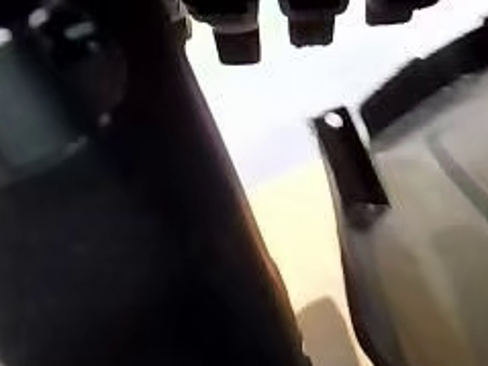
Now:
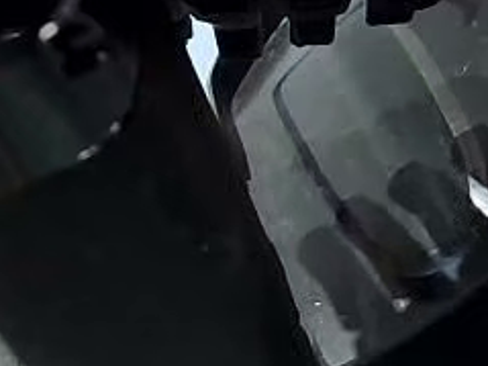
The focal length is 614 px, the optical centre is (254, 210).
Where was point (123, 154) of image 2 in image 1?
on the gripper
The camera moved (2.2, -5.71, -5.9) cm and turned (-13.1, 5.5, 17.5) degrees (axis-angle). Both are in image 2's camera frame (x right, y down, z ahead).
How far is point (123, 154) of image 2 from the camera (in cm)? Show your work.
Same point in image 1: it moves with the camera, so can't triangulate
Estimated depth: about 5.6 cm
